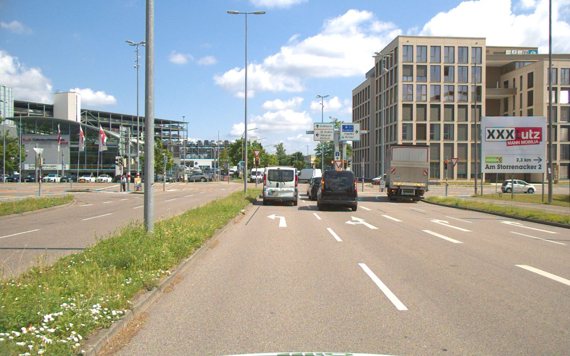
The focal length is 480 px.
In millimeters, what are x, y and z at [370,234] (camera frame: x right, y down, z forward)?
(2193, 1543, 12959)

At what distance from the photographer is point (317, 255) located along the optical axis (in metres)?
9.34

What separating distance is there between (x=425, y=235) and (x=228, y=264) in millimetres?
7085

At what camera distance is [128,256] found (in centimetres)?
692

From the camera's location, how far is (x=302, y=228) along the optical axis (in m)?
14.3

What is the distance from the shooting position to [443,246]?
11.1m

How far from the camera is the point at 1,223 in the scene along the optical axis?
56.5ft

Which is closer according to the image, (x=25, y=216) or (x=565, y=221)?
(x=565, y=221)

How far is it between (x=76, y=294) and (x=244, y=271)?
2831mm

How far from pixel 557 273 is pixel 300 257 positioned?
4416mm

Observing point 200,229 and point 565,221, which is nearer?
point 200,229

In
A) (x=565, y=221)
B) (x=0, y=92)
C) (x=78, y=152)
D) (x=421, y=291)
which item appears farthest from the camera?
(x=78, y=152)

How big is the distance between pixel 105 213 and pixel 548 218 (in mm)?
18005

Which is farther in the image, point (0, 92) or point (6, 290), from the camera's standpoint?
point (0, 92)

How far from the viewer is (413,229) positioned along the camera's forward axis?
14.7 meters

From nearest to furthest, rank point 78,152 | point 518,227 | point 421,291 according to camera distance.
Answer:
point 421,291 < point 518,227 < point 78,152

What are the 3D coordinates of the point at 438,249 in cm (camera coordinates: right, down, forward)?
(326, 155, 1049)

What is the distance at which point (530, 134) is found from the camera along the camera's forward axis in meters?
37.6

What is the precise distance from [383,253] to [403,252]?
0.46 m

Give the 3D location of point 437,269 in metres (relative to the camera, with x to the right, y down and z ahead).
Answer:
(2.52, 1.53, 8.16)

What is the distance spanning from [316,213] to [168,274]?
1403 cm

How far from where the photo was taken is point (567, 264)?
29.0 feet

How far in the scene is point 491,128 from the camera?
3766 cm
